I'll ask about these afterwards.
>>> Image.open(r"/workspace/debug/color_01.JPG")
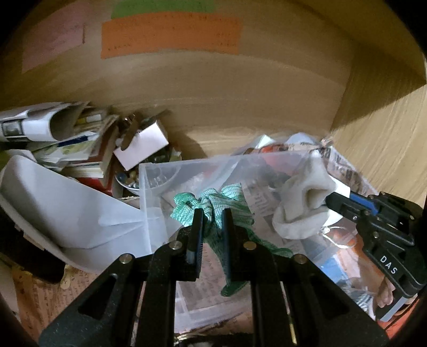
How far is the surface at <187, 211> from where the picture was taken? Around 12.4 cm.
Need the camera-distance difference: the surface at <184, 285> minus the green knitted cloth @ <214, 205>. Around 3.0 cm.
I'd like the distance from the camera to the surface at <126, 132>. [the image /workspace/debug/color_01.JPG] Around 17.4 cm.
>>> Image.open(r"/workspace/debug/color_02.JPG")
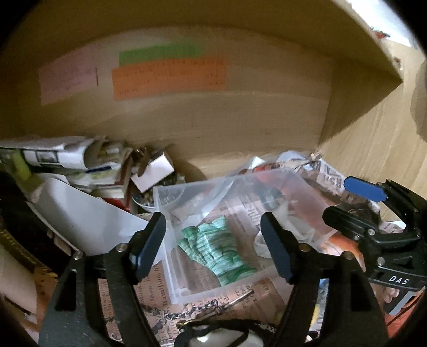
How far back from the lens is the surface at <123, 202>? Around 23.6 cm.
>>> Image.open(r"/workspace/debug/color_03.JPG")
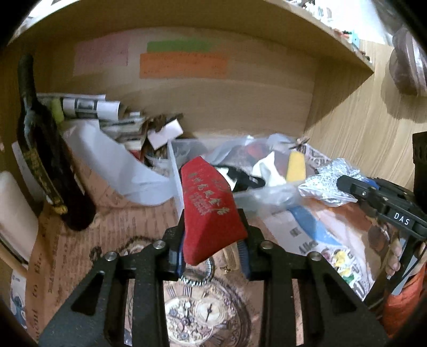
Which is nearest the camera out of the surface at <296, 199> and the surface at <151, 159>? The surface at <296, 199>.
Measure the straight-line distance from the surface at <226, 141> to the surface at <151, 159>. Around 15.9 cm.
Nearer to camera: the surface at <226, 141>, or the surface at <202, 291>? The surface at <202, 291>.
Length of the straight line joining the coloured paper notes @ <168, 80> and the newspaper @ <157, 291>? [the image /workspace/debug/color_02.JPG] Around 32.9 cm.
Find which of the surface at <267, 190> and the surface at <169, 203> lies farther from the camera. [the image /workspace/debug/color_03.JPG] The surface at <169, 203>.
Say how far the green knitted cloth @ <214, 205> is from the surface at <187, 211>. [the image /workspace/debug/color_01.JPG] Around 2.2 cm.
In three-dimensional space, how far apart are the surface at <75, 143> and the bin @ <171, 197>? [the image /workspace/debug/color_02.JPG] Around 16.9 cm.
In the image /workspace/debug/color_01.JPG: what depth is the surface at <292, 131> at Around 34.6 cm.
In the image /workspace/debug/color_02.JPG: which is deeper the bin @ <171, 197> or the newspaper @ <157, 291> The bin.
